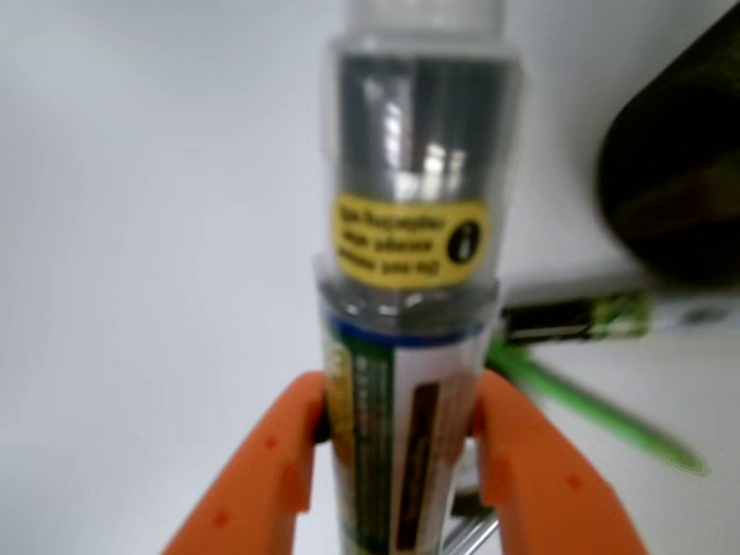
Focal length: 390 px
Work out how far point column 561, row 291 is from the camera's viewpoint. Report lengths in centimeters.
18.1 centimeters
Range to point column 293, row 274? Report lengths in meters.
0.193 meters
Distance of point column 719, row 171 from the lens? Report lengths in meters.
0.137 meters
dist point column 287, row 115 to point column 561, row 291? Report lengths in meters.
0.155 meters
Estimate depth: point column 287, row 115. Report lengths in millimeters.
193 millimeters
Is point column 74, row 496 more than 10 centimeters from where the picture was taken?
Yes
